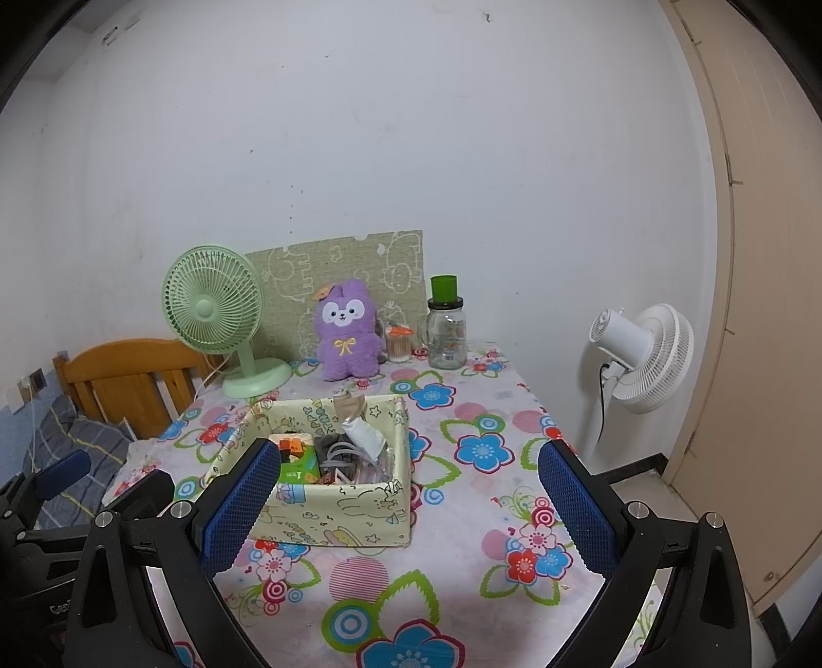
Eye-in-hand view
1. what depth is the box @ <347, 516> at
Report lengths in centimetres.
25.5 centimetres
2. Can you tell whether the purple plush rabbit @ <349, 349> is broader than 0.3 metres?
No
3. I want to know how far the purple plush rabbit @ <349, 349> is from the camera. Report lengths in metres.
0.638 metres
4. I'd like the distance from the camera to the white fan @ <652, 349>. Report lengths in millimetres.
596 millimetres
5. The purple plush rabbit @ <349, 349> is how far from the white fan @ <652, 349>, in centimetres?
70.6 centimetres
